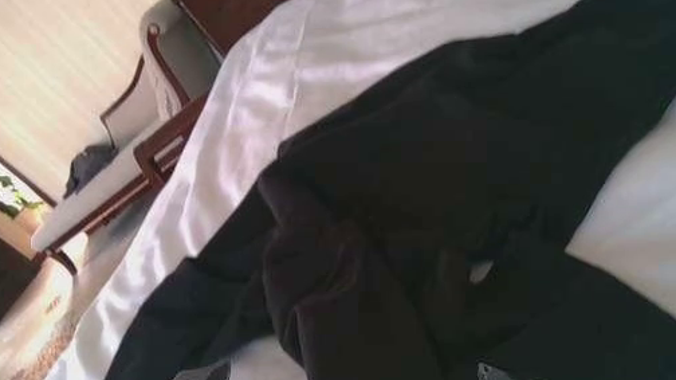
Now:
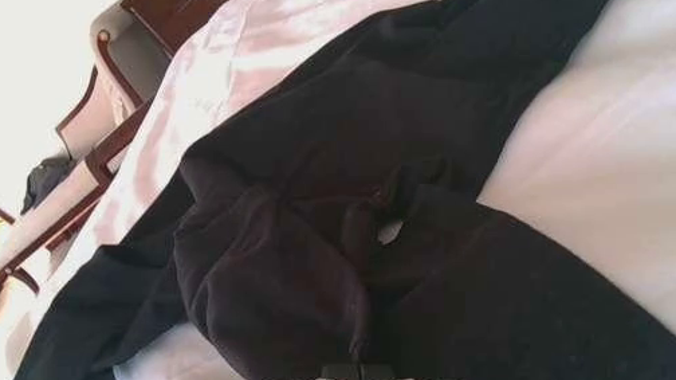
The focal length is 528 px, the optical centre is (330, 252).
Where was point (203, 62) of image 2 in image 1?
[260, 67]
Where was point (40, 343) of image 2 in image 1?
[130, 347]
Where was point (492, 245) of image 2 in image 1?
[592, 300]
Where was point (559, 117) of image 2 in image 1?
[655, 176]
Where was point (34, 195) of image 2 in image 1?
[76, 180]
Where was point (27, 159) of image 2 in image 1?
[72, 145]
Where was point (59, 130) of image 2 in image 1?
[104, 118]
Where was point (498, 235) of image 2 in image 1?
[597, 291]
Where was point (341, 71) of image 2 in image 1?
[420, 101]
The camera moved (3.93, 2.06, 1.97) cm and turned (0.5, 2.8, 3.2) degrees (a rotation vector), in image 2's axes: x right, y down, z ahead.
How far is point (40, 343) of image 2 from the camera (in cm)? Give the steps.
In image 1: (130, 347)
Lens distortion: small
With the camera's turn undone = (130, 347) rotated by (-0.5, -2.8, -3.2) degrees = (105, 366)
Disparity in x = 105 - 40 = 65 px
Pixels from centre = 105 - 330 = -225 px
Depth = (focal length * move right - pixels from centre * move ahead) / disparity = (528 * 3.93 - (-225) * 1.97) / 65 = (2075.04 - (-443.25)) / 65 = 2518.29 / 65 = 38.7 cm
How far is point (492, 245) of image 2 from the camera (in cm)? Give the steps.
In image 1: (592, 300)
Lens distortion: small
With the camera's turn undone = (592, 300) rotated by (-0.5, -2.8, -3.2) degrees = (563, 290)
Disparity in x = 563 - 492 = 71 px
Pixels from centre = 563 - 330 = 233 px
Depth = (focal length * move right - pixels from centre * move ahead) / disparity = (528 * 3.93 - 233 * 1.97) / 71 = (2075.04 - 459.01) / 71 = 1616.03 / 71 = 22.8 cm
